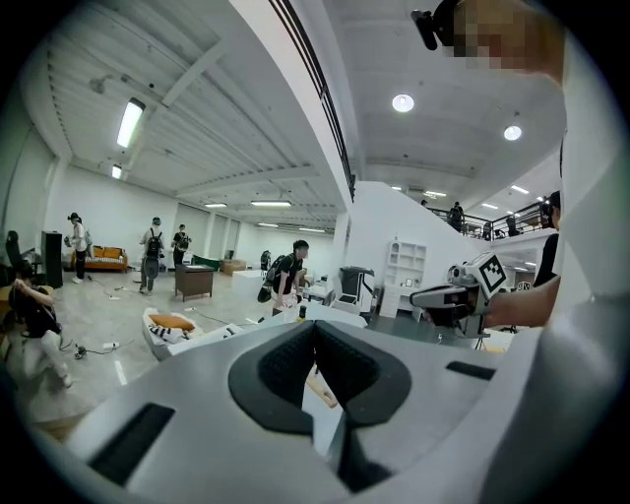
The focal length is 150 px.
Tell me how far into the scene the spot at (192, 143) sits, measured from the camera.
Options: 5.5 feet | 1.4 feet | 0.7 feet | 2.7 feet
5.5 feet
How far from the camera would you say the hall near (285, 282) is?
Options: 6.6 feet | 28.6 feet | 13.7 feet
6.6 feet
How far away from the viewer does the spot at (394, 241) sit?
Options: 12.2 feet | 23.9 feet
12.2 feet
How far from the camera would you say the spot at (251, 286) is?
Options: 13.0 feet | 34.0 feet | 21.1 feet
13.0 feet
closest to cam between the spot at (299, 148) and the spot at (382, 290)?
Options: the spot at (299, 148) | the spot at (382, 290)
the spot at (299, 148)
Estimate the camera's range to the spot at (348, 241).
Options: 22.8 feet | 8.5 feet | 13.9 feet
13.9 feet
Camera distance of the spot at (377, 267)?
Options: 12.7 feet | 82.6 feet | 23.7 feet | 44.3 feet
12.7 feet
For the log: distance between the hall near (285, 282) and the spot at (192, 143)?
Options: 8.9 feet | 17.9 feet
8.9 feet
